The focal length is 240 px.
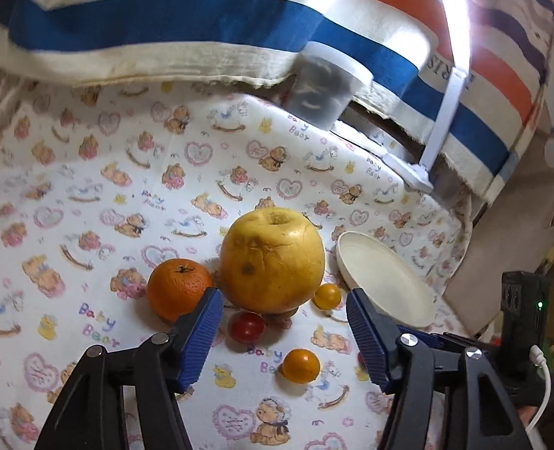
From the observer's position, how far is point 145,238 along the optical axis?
20.6cm

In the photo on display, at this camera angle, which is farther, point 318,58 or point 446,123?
point 446,123

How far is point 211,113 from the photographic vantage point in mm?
251

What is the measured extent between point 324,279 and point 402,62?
0.342 metres

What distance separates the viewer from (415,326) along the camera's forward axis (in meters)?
0.238

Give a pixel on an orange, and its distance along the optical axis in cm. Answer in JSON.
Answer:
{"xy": [178, 287], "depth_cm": 14.4}

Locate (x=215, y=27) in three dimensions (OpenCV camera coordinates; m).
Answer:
(-0.063, -0.197, 0.174)

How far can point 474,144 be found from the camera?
30.2cm

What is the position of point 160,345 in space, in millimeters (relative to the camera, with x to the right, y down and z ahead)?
(-37, 38, 63)

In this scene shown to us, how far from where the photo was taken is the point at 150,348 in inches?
2.41

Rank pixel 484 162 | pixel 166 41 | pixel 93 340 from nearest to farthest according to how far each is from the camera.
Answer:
pixel 93 340 → pixel 166 41 → pixel 484 162

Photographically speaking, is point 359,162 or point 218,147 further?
point 359,162

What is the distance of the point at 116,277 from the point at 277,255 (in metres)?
0.130

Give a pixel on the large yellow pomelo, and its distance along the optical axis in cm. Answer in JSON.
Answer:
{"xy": [272, 258], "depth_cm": 15.9}

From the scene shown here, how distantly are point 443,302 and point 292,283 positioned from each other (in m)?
0.480

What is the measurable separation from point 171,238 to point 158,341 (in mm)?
174

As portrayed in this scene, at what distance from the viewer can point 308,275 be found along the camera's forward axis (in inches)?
6.61

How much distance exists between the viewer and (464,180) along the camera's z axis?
339 mm

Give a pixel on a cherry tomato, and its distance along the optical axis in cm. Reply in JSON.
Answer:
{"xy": [246, 326], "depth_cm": 16.5}

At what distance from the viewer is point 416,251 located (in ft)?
1.400
